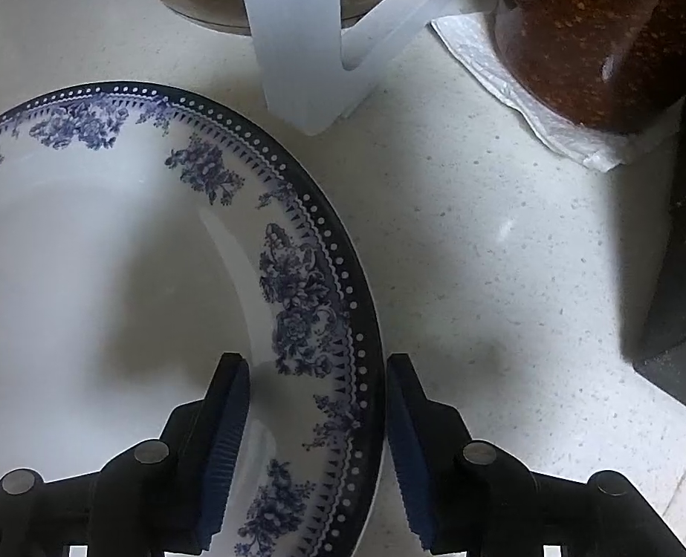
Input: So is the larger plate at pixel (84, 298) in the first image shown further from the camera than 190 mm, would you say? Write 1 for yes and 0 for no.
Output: 0
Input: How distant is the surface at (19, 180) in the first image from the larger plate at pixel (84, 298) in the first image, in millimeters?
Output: 56 mm
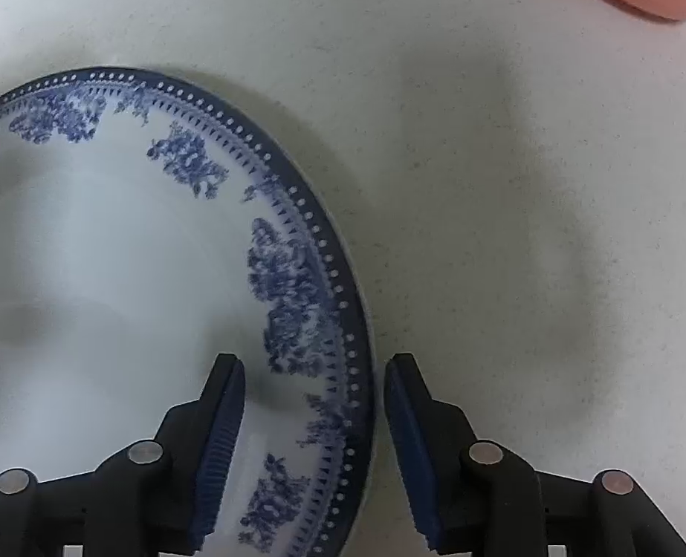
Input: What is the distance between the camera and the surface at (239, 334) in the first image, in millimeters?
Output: 125 mm
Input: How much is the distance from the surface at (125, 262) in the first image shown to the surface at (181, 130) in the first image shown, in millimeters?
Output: 46 mm
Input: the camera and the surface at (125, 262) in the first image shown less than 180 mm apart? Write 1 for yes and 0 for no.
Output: 1
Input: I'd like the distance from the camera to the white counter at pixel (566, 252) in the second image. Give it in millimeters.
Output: 146 mm
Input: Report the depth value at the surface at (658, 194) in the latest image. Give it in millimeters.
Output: 149 mm
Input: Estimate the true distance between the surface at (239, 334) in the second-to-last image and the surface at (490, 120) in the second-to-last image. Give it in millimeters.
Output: 118 mm
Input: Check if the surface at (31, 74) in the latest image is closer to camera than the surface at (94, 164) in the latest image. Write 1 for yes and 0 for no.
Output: 0
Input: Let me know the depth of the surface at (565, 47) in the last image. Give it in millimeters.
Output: 159 mm
